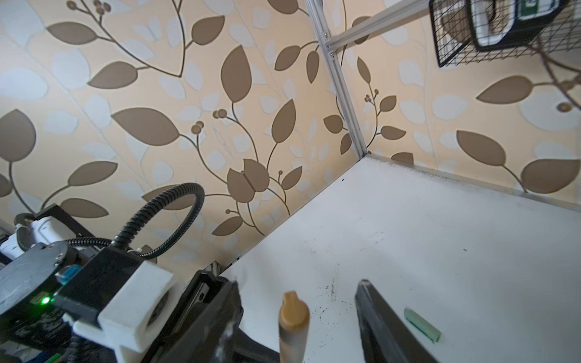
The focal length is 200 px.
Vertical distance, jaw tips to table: 36 cm
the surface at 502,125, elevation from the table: 14 cm
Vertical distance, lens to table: 44 cm
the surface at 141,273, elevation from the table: 39 cm
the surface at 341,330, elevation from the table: 0 cm
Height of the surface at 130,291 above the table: 39 cm
